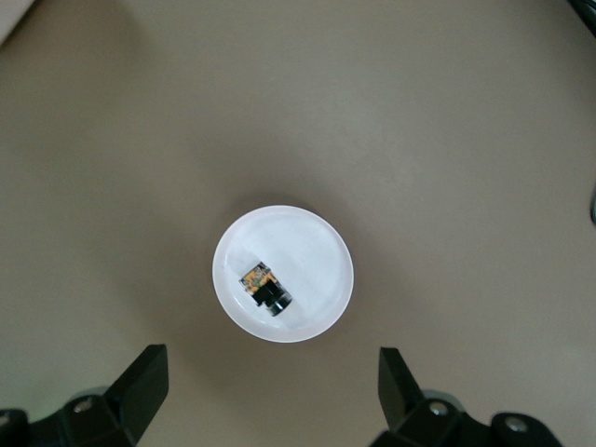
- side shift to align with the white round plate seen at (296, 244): Right 0.9 centimeters
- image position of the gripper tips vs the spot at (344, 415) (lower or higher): Higher
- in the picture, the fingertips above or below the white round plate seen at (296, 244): Below
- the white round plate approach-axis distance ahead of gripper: 31.2 centimeters
